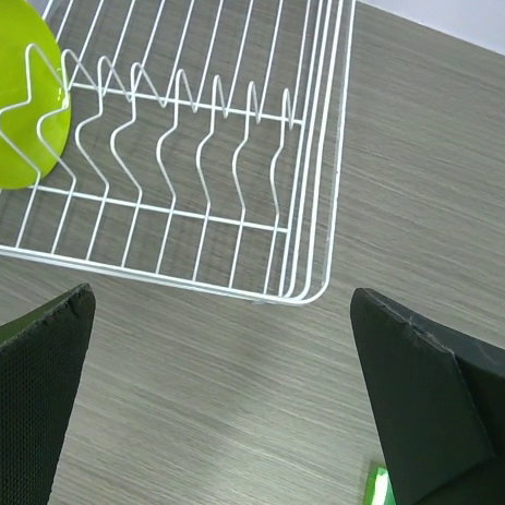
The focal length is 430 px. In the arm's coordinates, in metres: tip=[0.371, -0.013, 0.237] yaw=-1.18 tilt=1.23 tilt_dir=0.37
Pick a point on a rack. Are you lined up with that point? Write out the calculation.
Rack: at (195, 177)
Spot straight below the gripper: (213, 359)
Error right in the image ≈ -0.020 m
Error up in the image ≈ 0.164 m
Image right, in the arm's axes = (cos(yaw), sin(yaw)) = (cos(-1.18), sin(-1.18)) = (0.381, -0.925)
Image up, in the arm's axes = (-sin(yaw), cos(yaw)) = (0.925, 0.381)
Move = error right × image right + error up × image up = -0.020 × (0.381, -0.925) + 0.164 × (0.925, 0.381) = (0.144, 0.081) m
New position = tip + move = (0.371, -0.013) + (0.144, 0.081) = (0.515, 0.068) m
Distance to move = √(0.144² + 0.081²) = 0.165 m
Lined up (within 0.02 m)? 0.165 ≥ 0.02, so no
